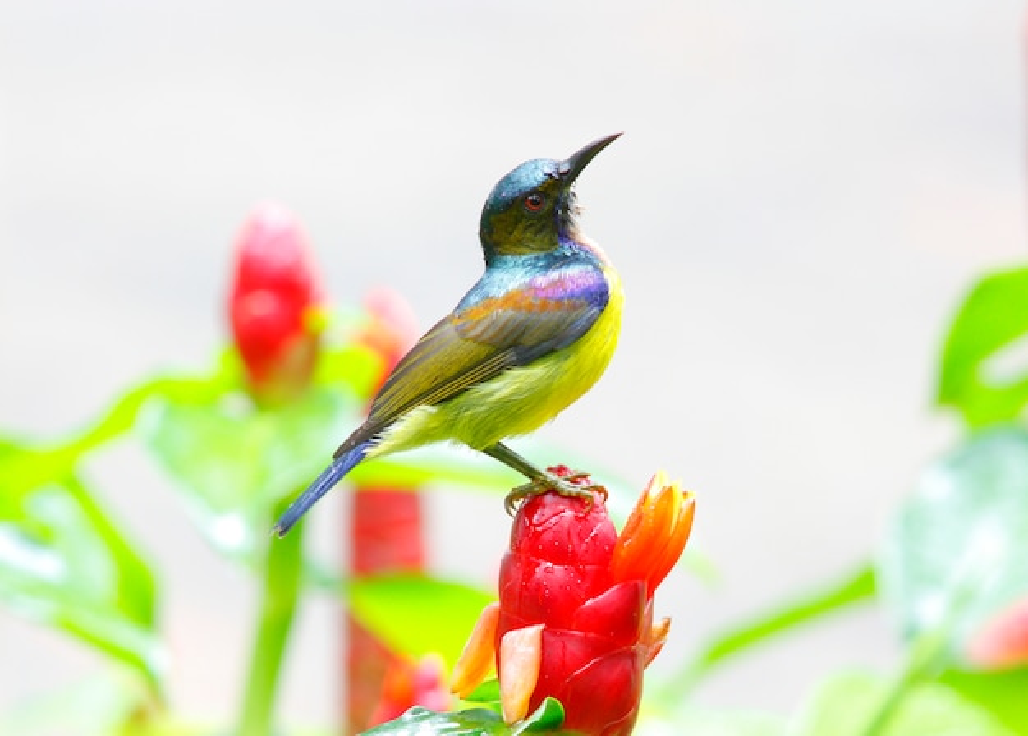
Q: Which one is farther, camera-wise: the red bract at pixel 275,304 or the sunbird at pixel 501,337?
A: red bract
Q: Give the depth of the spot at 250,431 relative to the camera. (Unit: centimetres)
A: 91.6
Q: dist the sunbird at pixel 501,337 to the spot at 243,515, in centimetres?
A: 28.2
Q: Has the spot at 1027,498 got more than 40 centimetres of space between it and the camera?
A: Yes.
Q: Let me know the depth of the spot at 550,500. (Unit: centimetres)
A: 57.9
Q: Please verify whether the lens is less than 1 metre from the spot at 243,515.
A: Yes.
